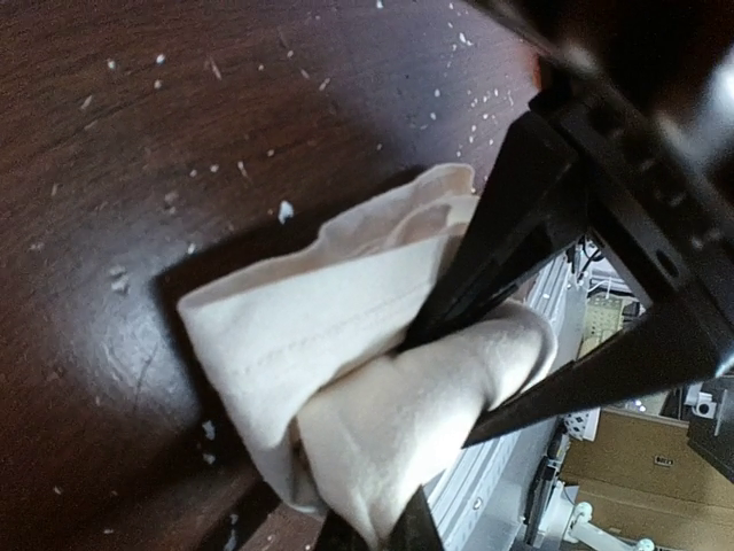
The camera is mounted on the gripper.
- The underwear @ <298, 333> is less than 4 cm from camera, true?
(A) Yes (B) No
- B
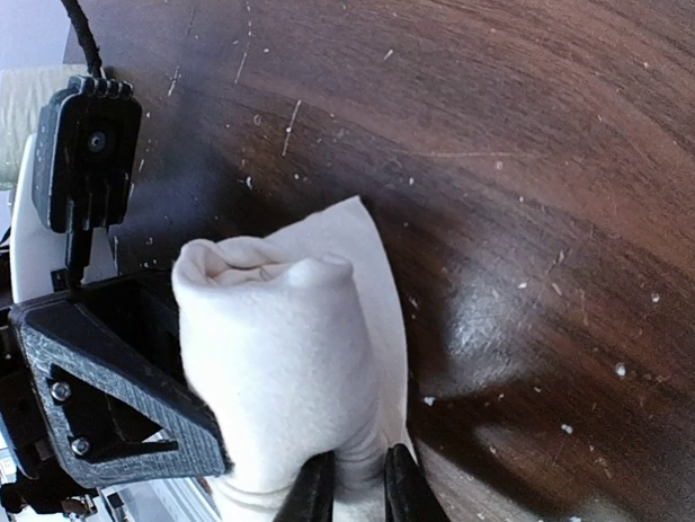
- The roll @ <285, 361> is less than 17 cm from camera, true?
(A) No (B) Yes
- B
